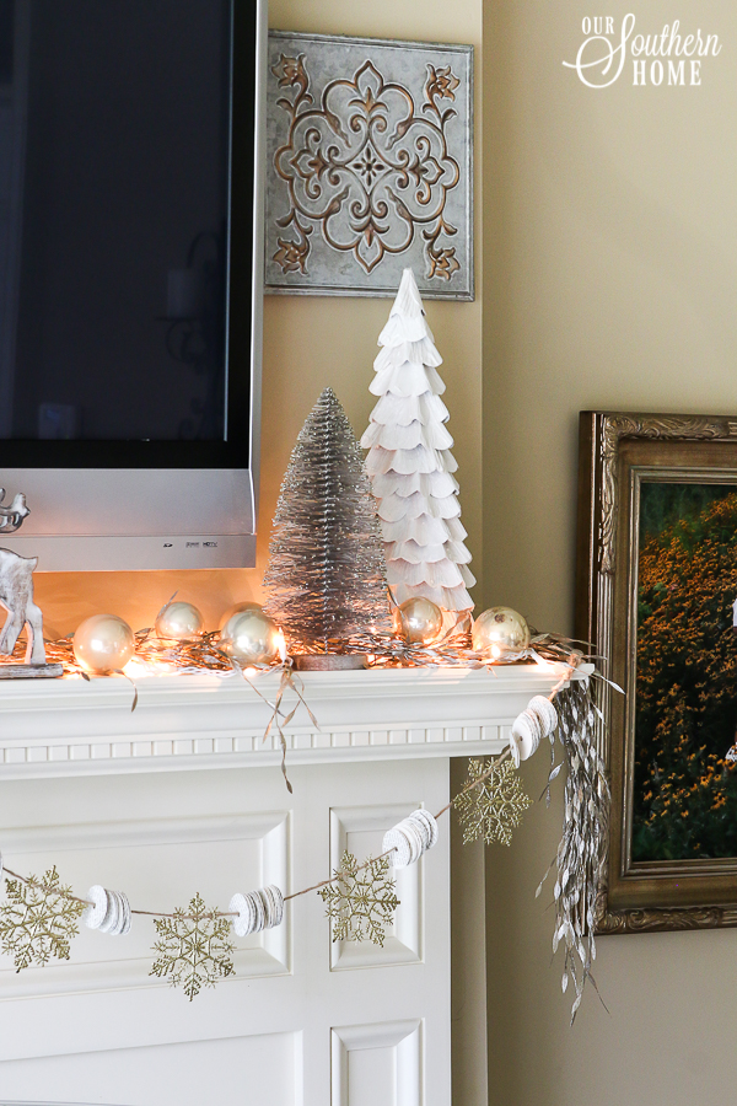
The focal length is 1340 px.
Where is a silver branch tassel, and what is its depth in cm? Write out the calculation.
Pixel: (579, 837)
Opposite edges: (571, 1021), (581, 680)
Span in the image = sqrt((581 - 571)^2 + (1021 - 680)^2) = 341 px
Actual span: about 39.4 cm
Depth = focal length * actual span / span in the image = 1340 * 39.4 / 341 = 154.8 cm
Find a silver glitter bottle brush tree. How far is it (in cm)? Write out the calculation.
Pixel: (328, 548)
Opposite edges: (326, 388), (328, 666)
Span in the image = sqrt((328 - 326)^2 + (666 - 388)^2) = 278 px
Actual span: about 30.4 cm
Depth = focal length * actual span / span in the image = 1340 * 30.4 / 278 = 146.5 cm
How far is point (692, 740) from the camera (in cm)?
185.8
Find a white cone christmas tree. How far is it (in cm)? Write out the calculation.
Pixel: (415, 463)
Opposite edges: (405, 269), (432, 601)
Span in the image = sqrt((432 - 405)^2 + (601 - 269)^2) = 333 px
Actual span: about 37.8 cm
Depth = focal length * actual span / span in the image = 1340 * 37.8 / 333 = 152.1 cm
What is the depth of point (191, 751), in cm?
143.0
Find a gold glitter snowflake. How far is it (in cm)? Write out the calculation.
Pixel: (193, 948)
Opposite edges: (189, 1000), (197, 895)
Span in the image = sqrt((197 - 189)^2 + (1000 - 895)^2) = 105 px
Actual span: about 11.7 cm
Depth = focal length * actual span / span in the image = 1340 * 11.7 / 105 = 149.3 cm
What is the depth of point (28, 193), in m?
1.463
